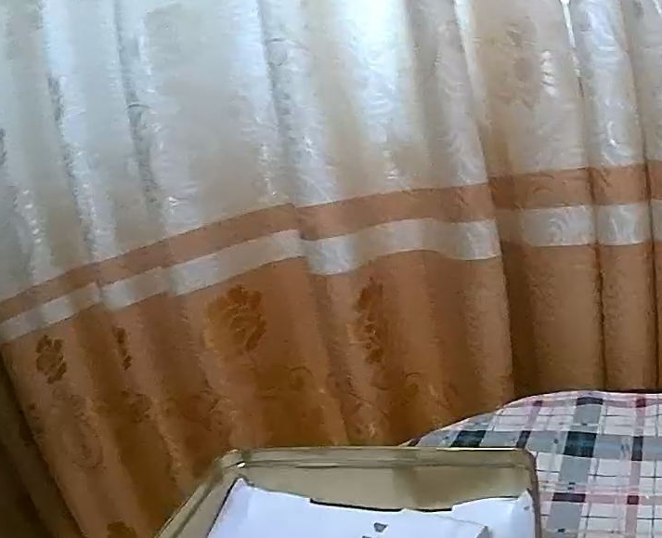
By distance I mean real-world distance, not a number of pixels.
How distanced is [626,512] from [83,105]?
28.38 inches

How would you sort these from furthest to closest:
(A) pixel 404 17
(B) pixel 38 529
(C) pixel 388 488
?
(B) pixel 38 529, (A) pixel 404 17, (C) pixel 388 488

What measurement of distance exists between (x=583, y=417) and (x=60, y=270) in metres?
0.750

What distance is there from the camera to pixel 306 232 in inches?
21.10

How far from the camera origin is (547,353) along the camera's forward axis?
48.6 centimetres

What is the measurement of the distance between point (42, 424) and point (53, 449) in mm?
49

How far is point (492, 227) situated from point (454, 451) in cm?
23.0

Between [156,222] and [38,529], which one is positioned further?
[38,529]

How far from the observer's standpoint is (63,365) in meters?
0.832

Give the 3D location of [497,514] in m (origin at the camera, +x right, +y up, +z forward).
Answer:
(0.093, -0.137, 0.290)

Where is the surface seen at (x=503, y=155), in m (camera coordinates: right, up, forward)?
(0.142, 0.102, 0.471)

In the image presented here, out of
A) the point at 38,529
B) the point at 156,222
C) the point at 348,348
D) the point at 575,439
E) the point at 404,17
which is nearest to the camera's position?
the point at 575,439

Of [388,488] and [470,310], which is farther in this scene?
[470,310]

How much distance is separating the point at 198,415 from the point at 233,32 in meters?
0.488

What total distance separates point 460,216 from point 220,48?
34.4cm

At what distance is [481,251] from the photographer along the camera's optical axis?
483 mm

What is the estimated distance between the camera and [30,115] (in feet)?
2.480

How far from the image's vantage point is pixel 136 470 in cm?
86.6

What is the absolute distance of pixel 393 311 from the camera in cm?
57.5

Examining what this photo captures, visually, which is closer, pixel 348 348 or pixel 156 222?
pixel 348 348

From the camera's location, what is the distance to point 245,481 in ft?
1.142

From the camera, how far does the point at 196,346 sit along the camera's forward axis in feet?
2.126

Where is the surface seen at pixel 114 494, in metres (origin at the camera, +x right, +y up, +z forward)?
(-0.381, -0.352, 0.868)
